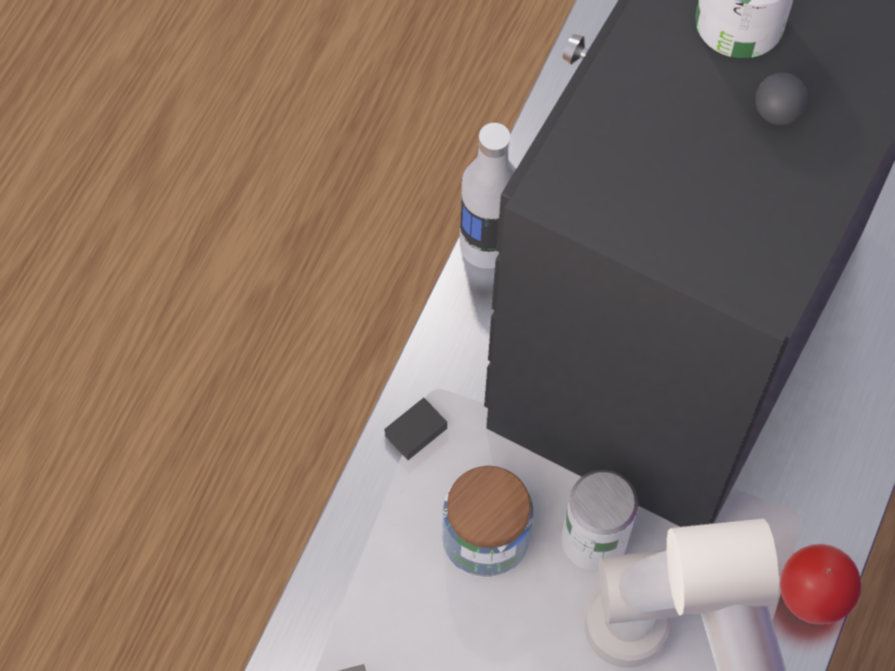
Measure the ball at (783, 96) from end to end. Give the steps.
Physical span ≈ 4.2 cm
Endpoints: (763, 117), (800, 80)
Span in the image = √((800 - 763)² + (117 - 80)²) = 52 px
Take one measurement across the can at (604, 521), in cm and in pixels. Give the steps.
Physical span ≈ 6.3 cm
Endpoints: (567, 512), (631, 528)
Span in the image = √((631 - 567)² + (528 - 512)²) = 66 px
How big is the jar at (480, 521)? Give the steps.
Physical span ≈ 8.6 cm
Endpoints: (443, 520), (532, 523)
Span in the image = √((532 - 443)² + (523 - 520)²) = 89 px
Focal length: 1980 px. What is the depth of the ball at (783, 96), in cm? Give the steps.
Depth = focal length × physical span / span in the image = 1980 × 4.2 / 52 = 159.9 cm
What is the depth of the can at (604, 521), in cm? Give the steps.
Depth = focal length × physical span / span in the image = 1980 × 6.3 / 66 = 189.0 cm
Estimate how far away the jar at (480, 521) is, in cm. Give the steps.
Depth = focal length × physical span / span in the image = 1980 × 8.6 / 89 = 191.3 cm
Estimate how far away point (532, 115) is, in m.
2.213
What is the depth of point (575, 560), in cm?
197.9
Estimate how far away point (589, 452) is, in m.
1.967
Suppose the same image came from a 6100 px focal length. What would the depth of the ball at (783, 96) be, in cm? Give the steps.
Depth = focal length × physical span / span in the image = 6100 × 4.2 / 52 = 492.7 cm
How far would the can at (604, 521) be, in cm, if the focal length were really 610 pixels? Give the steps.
Depth = focal length × physical span / span in the image = 610 × 6.3 / 66 = 58.2 cm
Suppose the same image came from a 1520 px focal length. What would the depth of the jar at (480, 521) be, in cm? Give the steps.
Depth = focal length × physical span / span in the image = 1520 × 8.6 / 89 = 146.9 cm
